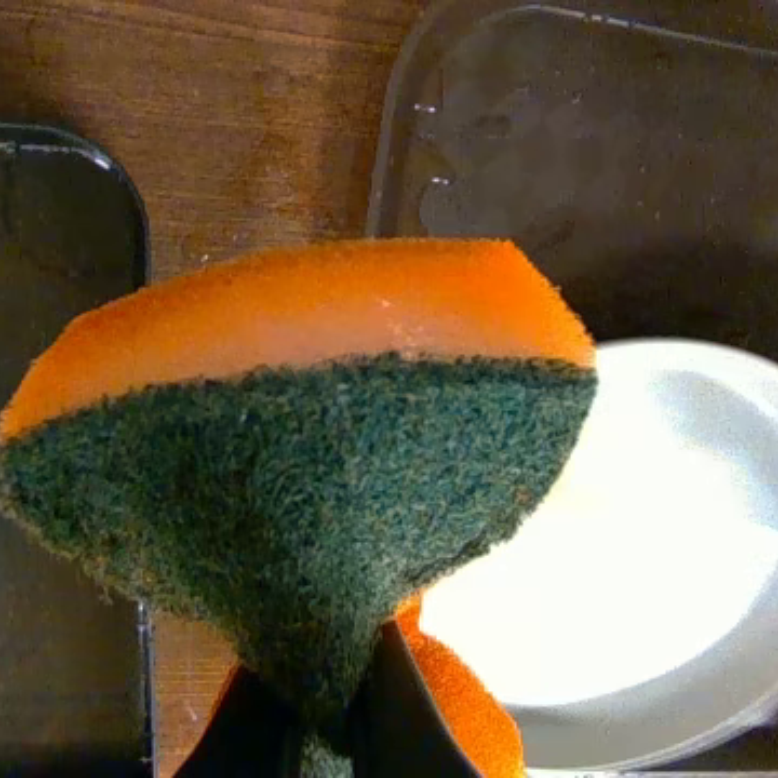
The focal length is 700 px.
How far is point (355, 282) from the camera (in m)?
0.069
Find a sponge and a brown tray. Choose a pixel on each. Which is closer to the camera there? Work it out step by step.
Sponge: at (286, 431), depth: about 6.6 cm
Brown tray: at (744, 161), depth: about 23.0 cm
Depths: 6.6 < 23.0
Answer: sponge
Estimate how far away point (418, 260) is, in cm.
7.2
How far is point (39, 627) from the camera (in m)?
0.259
